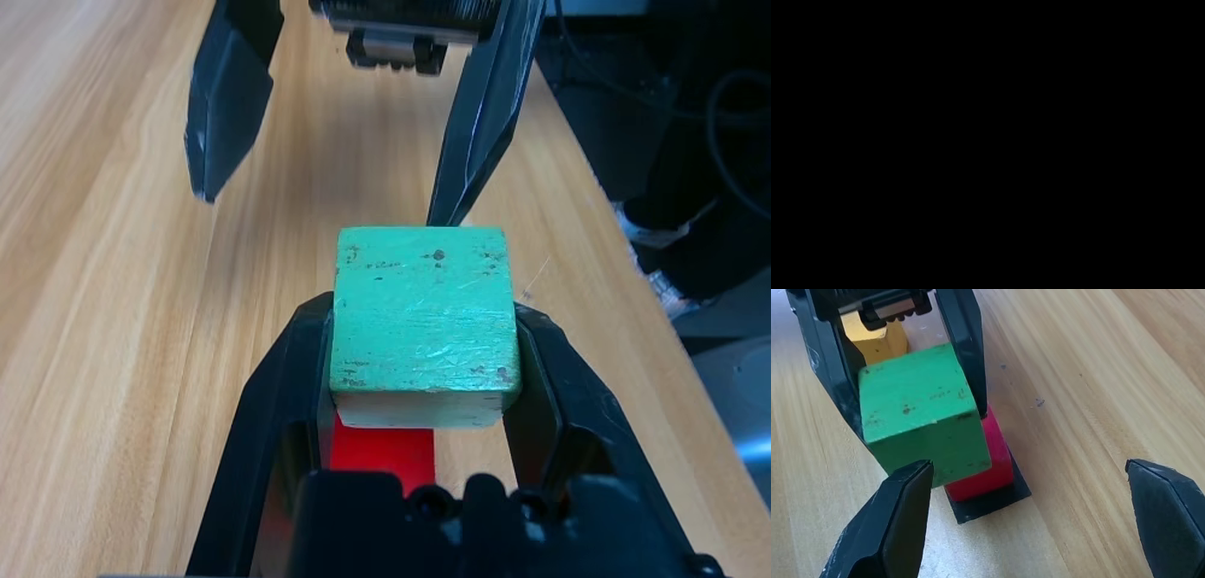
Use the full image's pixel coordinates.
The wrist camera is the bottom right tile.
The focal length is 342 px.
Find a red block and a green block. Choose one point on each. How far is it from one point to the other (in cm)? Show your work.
Red block: at (998, 473), depth ≈ 21.4 cm
Green block: at (923, 412), depth ≈ 12.3 cm
Offset in the image plane ≈ 3.9 cm
Depth offset = 21.4 - 12.3 = 9.1 cm
Straight-line distance = √(offset in the image plane² + depth offset²) = √(3.9² + 9.1²) = 9.9 cm
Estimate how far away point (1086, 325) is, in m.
0.276
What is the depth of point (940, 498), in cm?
22.7
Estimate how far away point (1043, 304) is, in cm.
29.1
